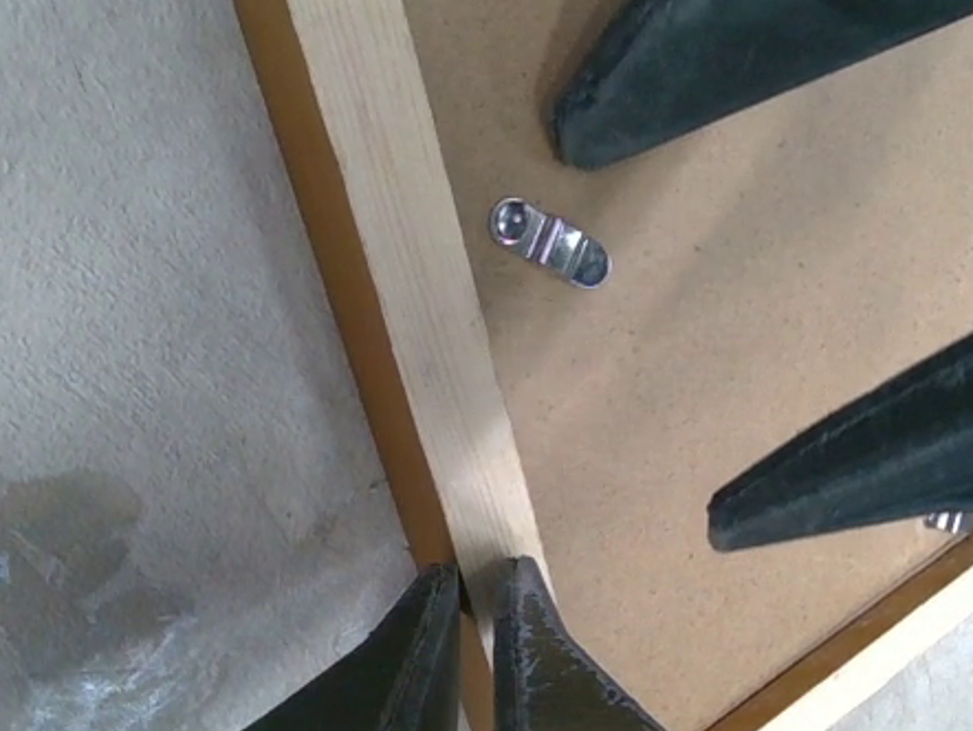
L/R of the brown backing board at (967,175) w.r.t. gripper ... right
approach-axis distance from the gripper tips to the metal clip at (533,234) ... 3.8 cm
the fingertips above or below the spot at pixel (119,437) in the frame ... below
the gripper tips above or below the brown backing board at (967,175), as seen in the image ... below
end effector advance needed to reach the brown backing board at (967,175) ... 9.3 cm
